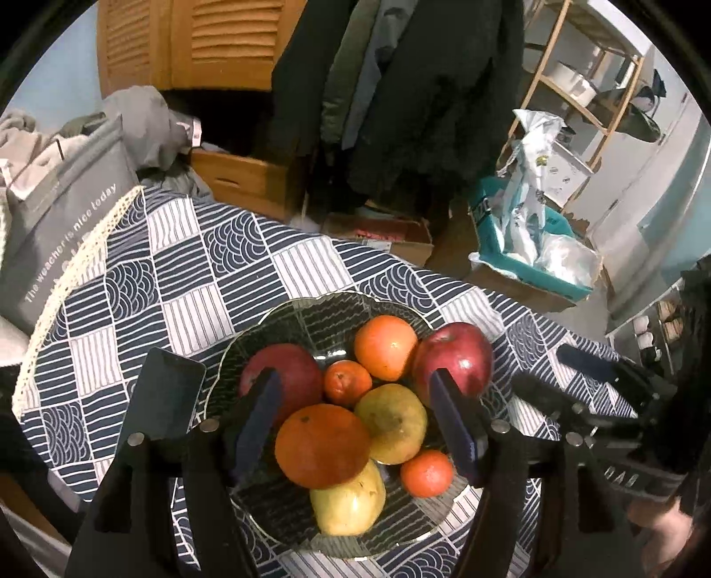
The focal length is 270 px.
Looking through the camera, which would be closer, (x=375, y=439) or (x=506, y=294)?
(x=375, y=439)

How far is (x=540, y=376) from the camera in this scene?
0.32 meters

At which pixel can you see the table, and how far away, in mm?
(133,285), 253 mm

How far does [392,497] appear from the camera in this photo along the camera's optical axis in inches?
8.39

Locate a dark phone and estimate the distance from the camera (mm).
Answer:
(167,394), 212 mm

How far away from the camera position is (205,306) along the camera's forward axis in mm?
276

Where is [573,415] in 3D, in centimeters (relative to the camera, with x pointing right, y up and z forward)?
(11.0, -5.8, 9.4)

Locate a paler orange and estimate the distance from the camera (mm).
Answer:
(385, 348), 231 mm

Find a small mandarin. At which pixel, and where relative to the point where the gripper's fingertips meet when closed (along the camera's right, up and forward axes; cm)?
(347,383), offset (-0.5, -3.8, 10.2)

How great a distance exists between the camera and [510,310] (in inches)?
13.35

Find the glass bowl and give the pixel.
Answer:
(249,347)

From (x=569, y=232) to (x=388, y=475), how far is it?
0.78m

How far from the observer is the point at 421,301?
0.32 metres

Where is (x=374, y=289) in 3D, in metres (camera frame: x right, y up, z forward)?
(0.024, 0.013, 0.322)

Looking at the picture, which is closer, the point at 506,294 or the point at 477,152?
the point at 477,152

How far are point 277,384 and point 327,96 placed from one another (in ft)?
1.60

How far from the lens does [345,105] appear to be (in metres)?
0.39

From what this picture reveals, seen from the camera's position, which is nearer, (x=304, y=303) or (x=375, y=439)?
(x=375, y=439)

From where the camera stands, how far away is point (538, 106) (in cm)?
58.7

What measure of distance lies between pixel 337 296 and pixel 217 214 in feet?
0.63

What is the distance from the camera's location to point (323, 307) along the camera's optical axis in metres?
0.30

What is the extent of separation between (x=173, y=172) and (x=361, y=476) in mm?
798

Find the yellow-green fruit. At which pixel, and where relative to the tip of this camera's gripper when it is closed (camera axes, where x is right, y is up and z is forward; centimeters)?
[393, 423], offset (3.0, -5.5, 5.2)
